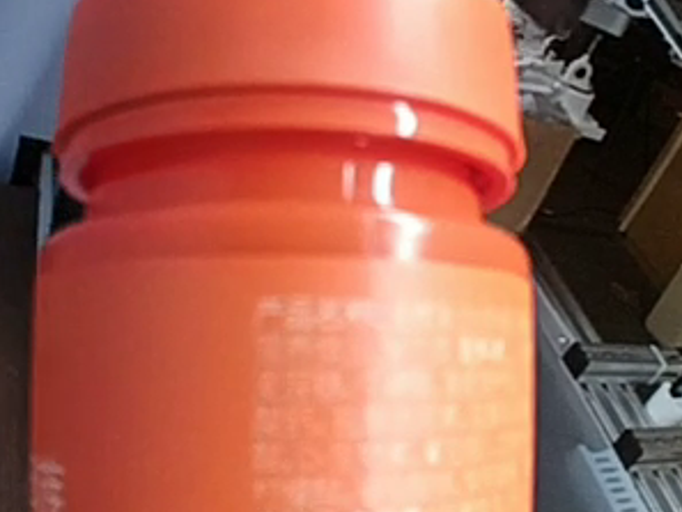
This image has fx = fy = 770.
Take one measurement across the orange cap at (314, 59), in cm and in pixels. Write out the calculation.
Physical size ≈ 4.3 cm
Opposite edges: (71, 39), (514, 77)
Size in pixels = sqrt((514 - 71)^2 + (77 - 39)^2) = 445 px
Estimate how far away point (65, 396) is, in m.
0.063
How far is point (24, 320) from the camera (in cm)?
54.1
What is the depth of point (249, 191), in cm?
6.1
